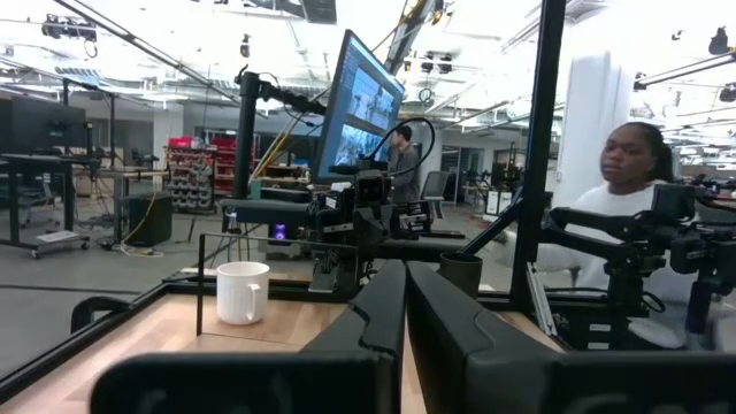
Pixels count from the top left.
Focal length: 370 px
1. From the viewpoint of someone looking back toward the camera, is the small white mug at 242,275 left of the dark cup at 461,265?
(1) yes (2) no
(2)
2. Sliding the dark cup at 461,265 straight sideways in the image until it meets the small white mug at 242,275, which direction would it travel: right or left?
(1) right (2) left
(2)
